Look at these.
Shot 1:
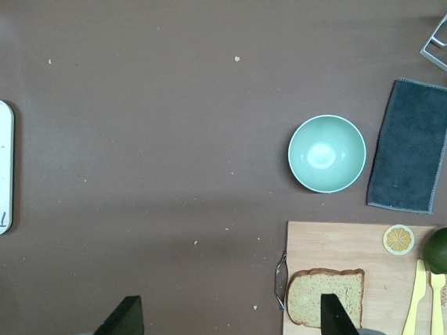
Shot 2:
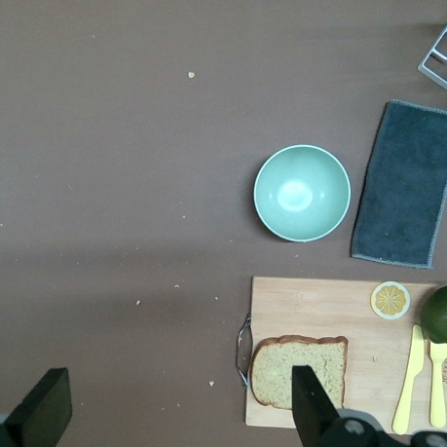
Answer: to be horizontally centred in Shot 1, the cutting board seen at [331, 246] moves left.
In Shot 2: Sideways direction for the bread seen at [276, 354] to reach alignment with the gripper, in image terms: left.
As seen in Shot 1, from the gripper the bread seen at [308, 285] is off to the right.
